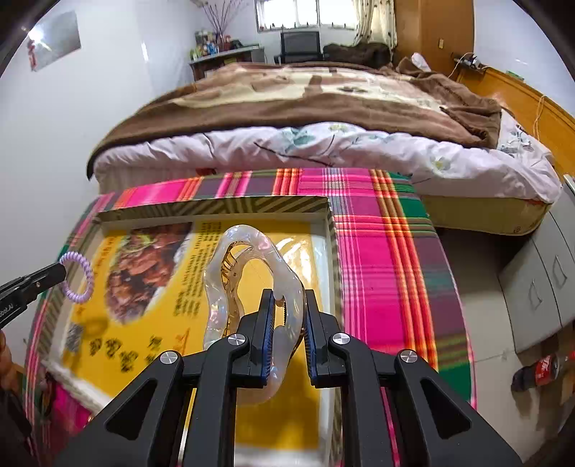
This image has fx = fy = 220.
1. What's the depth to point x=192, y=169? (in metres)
0.552 m
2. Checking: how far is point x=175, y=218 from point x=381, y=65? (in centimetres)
237.9 cm
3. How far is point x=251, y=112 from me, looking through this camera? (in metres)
0.593 m
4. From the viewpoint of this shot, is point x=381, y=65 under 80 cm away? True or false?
False
